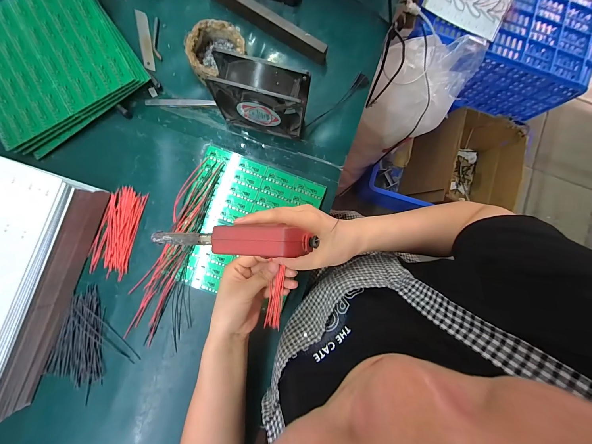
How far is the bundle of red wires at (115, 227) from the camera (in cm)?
39.5
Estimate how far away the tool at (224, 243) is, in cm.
25.6
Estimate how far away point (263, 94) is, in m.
0.34
